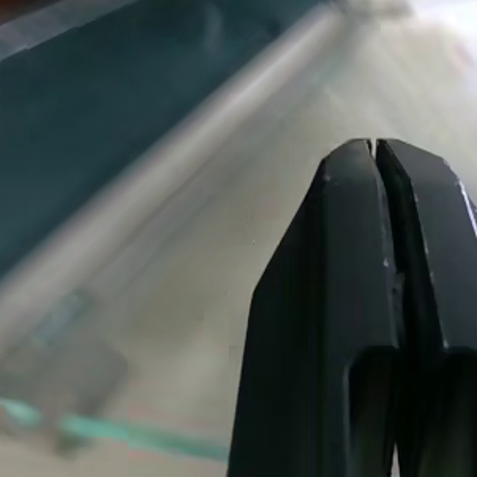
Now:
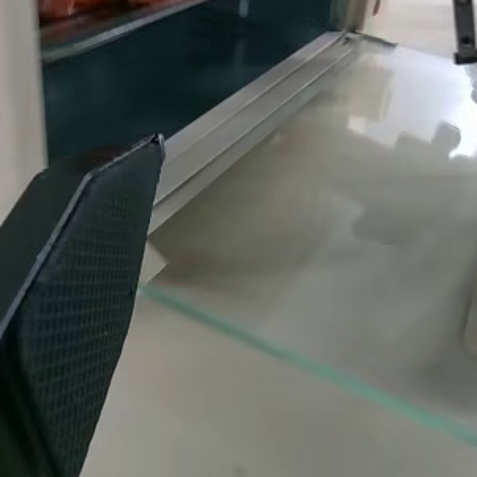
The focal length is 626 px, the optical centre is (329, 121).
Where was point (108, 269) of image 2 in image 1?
on the gripper
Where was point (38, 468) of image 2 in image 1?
on the gripper
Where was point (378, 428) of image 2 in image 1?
out of view
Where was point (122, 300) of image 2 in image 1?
on the gripper
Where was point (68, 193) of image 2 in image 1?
on the gripper
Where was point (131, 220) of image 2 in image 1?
on the gripper
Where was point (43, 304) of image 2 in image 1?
on the gripper
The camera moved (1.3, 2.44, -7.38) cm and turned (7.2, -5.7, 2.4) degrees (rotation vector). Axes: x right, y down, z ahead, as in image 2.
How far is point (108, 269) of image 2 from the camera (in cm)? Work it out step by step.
Match in image 1: it moves with the camera, so can't triangulate
Depth by eye ≈ 7.6 cm
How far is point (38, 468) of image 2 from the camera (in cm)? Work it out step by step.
Match in image 1: it moves with the camera, so can't triangulate
Depth by eye ≈ 6.4 cm
